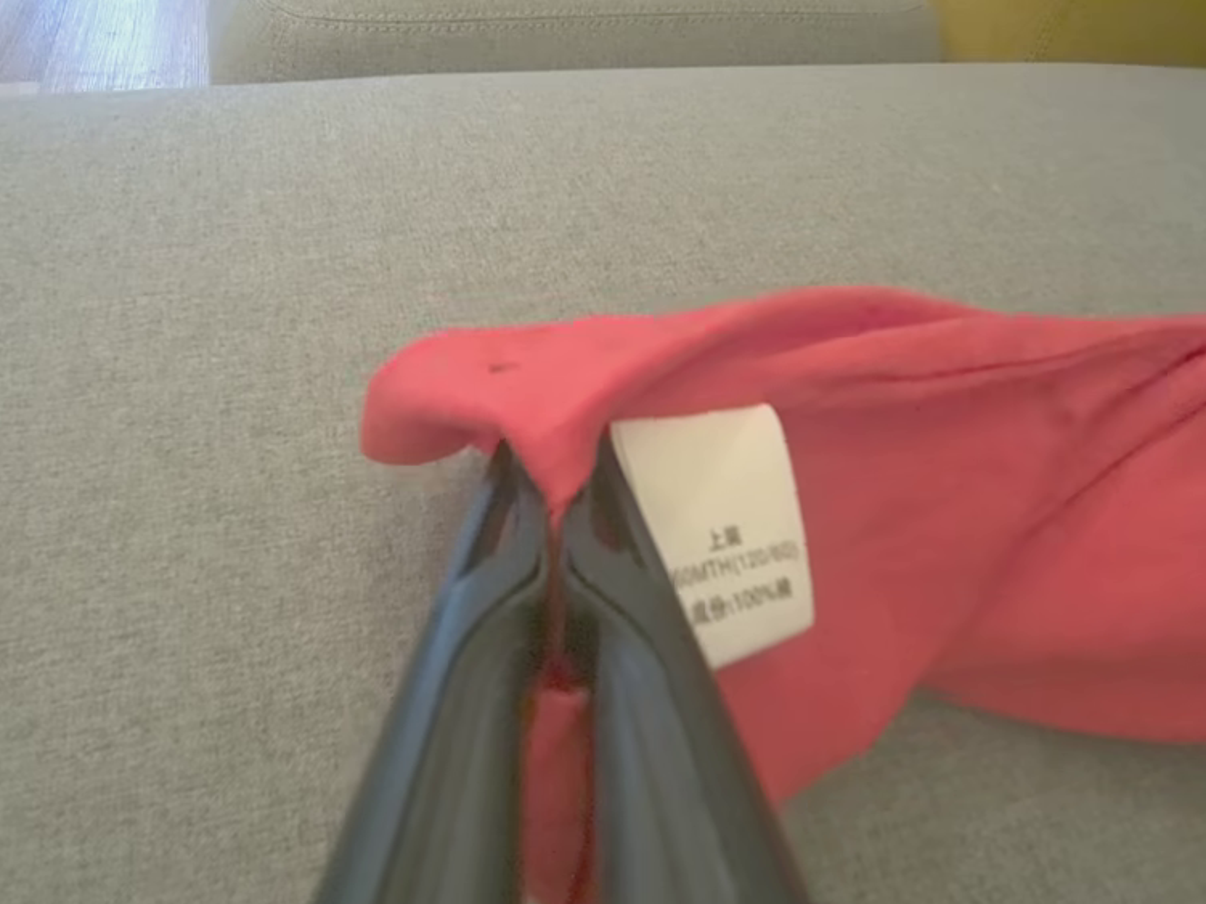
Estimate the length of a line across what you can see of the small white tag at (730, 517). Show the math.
Real size ≈ 3.1 cm
Edge pixels: (689, 416), (782, 640)
Size in the image = √((782 - 689)² + (640 - 416)²) = 243 px
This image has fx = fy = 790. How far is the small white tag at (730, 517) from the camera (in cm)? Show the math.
Depth = focal length · real size / size in the image = 790 · 3.1 / 243 = 10.1 cm
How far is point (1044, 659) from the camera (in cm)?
15.2
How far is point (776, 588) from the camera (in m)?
0.102
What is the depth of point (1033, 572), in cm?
15.2
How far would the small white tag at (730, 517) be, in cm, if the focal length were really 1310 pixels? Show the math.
Depth = focal length · real size / size in the image = 1310 · 3.1 / 243 = 16.7 cm
